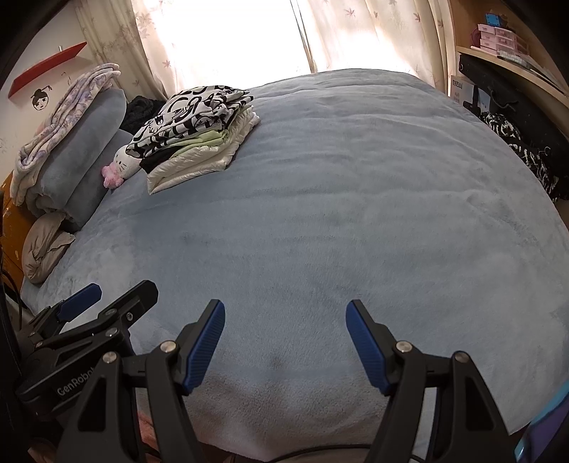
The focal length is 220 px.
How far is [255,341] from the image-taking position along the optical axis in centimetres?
22.0

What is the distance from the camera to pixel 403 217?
0.27m

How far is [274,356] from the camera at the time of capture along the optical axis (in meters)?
0.21

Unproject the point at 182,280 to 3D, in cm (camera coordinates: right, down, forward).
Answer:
(-15.6, 5.4, 30.1)

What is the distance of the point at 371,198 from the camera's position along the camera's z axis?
0.31 m

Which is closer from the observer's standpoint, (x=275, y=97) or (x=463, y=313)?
(x=463, y=313)

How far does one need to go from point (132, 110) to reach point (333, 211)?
4.795 feet

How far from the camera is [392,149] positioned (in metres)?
0.38

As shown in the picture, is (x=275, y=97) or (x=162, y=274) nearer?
(x=162, y=274)

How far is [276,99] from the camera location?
0.72m

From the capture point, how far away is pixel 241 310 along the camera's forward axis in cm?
24.8

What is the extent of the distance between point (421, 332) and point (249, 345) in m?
0.18

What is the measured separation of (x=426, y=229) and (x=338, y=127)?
14.25 inches

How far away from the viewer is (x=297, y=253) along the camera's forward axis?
0.914ft

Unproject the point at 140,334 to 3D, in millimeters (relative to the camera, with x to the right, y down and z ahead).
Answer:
(-222, 138, 259)

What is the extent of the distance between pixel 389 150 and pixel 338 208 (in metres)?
0.20

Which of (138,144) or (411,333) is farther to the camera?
(138,144)

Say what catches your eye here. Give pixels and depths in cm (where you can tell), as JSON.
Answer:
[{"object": "beige pillow", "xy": [44, 245]}, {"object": "blue fleece blanket", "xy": [338, 213], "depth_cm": 30.8}]
